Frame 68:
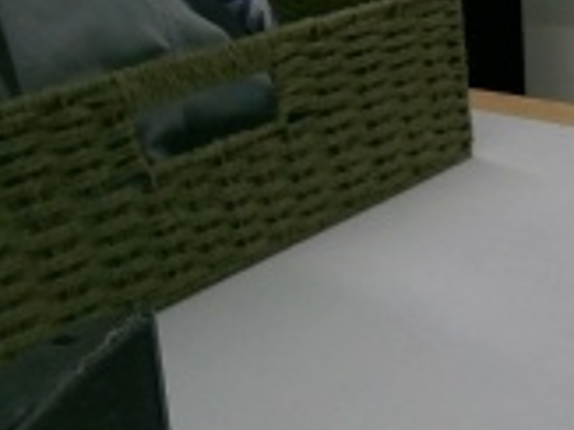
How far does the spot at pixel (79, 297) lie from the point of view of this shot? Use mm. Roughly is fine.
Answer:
396 millimetres.
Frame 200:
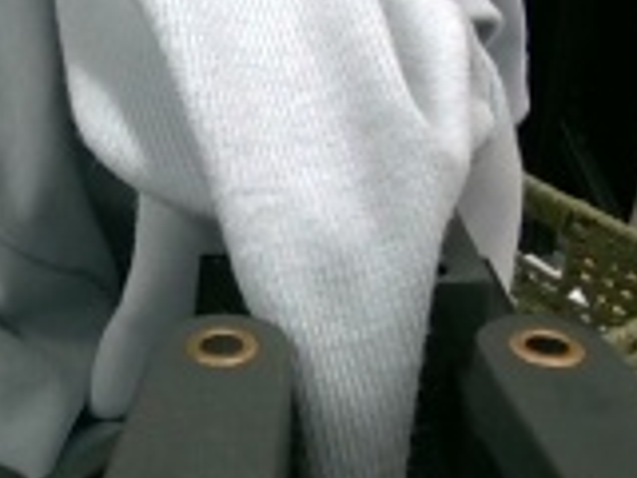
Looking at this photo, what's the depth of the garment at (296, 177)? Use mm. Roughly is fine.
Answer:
79 millimetres.
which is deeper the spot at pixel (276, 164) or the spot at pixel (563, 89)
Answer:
The spot at pixel (563, 89).
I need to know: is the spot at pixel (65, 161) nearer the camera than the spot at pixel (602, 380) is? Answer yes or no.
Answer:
No.
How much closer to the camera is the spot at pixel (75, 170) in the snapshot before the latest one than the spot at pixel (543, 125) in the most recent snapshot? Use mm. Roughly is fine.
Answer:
1112 millimetres.
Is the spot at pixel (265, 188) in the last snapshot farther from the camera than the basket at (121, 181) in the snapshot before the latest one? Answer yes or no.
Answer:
No.
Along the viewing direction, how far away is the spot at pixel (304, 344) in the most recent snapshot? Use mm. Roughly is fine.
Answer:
80 millimetres.
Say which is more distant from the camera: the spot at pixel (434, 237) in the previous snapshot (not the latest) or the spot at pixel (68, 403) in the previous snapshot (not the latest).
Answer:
The spot at pixel (434, 237) in the previous snapshot (not the latest).
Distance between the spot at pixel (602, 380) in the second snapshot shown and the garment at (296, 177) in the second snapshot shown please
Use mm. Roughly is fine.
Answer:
30 millimetres.
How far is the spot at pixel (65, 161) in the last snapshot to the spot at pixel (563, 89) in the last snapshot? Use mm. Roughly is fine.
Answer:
1428 millimetres.
